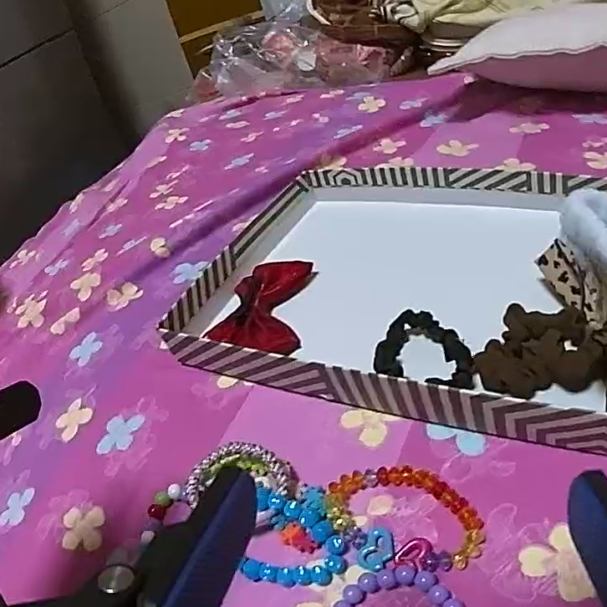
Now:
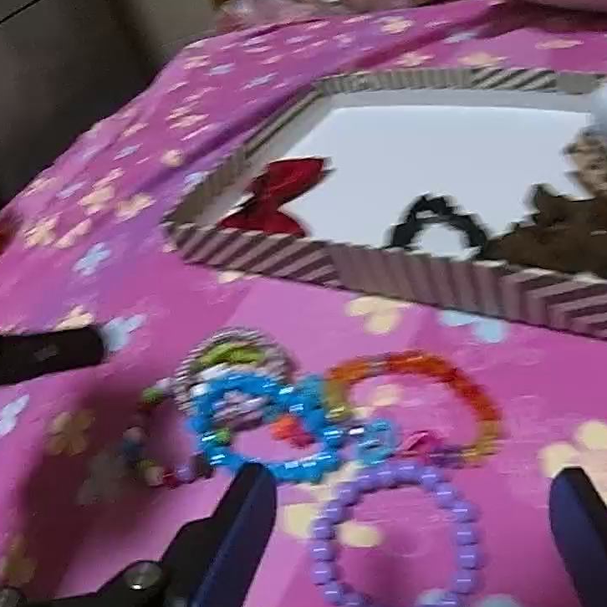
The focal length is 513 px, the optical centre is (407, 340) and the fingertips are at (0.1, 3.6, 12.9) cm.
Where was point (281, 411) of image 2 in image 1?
[288, 521]
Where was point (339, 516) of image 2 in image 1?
out of view
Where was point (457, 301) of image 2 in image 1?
[441, 418]
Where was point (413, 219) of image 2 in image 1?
[399, 332]
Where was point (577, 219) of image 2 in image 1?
[548, 337]
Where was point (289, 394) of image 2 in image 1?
[296, 508]
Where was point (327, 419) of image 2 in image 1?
[331, 529]
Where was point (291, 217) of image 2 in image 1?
[281, 323]
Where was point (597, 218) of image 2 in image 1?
[566, 334]
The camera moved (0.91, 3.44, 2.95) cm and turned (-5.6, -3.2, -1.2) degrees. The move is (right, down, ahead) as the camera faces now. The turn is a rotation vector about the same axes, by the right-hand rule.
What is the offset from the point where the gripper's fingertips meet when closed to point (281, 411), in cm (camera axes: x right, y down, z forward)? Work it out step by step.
In image 1: (288, 521)
Lens distortion: too large to triangulate
Depth ~ 22.9 cm
Right of the camera ~ -5.8 cm
Down from the camera ~ 3.2 cm
Offset = (right, down, depth) - fingertips = (-5.8, 3.2, 22.9) - (0.1, 3.6, 12.9) = (-5.9, -0.4, 10.0) cm
Between the fingers? no
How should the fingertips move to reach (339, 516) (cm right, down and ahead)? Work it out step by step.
In image 1: out of view, so can't triangulate
Depth ~ 19.4 cm
Right of the camera ~ -2.7 cm
Down from the camera ~ 7.0 cm
Offset = (right, down, depth) - fingertips = (-2.7, 7.0, 19.4) - (0.1, 3.6, 12.9) = (-2.8, 3.4, 6.5) cm
Between the fingers? no
